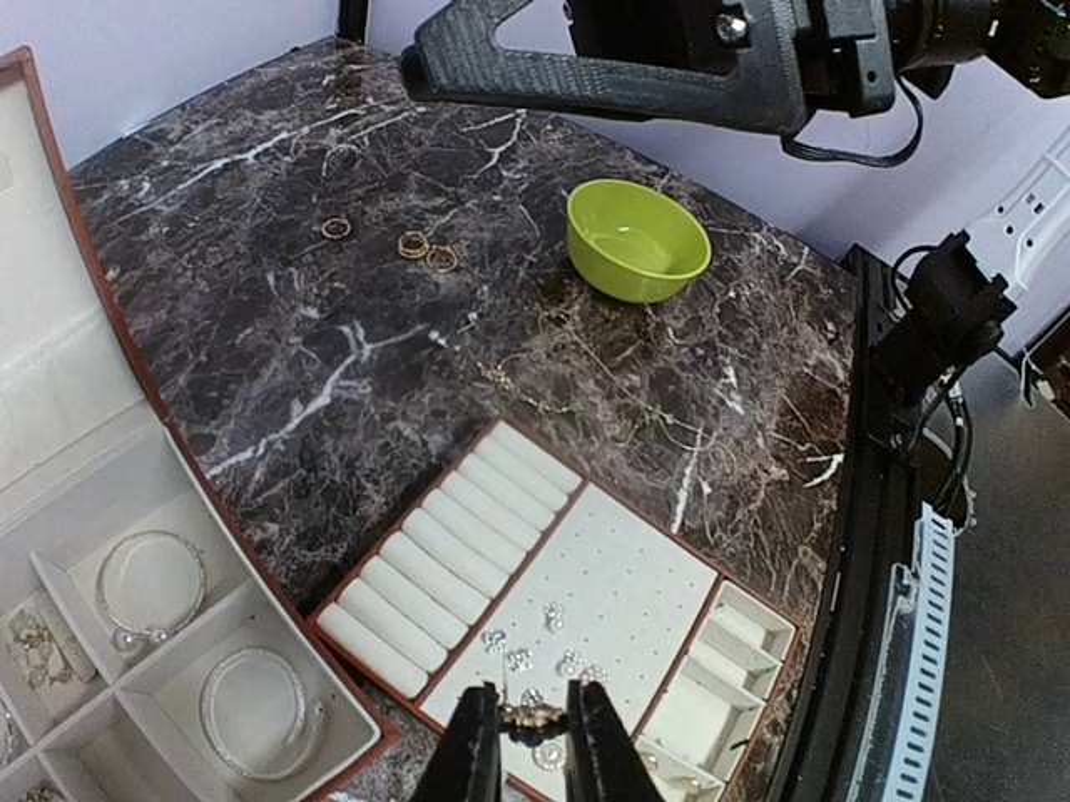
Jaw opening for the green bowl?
Roughly 106mm.
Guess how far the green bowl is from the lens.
Roughly 444mm.
